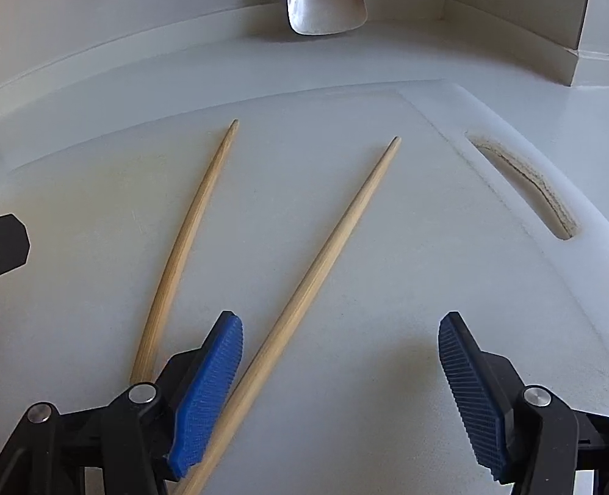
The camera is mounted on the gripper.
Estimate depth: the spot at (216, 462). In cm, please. about 10cm
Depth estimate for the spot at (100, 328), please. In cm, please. about 14cm
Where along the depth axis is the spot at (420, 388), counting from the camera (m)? about 0.11m
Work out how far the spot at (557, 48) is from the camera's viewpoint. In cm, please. about 30cm
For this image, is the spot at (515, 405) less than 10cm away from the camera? yes
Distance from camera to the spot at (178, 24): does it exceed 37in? no
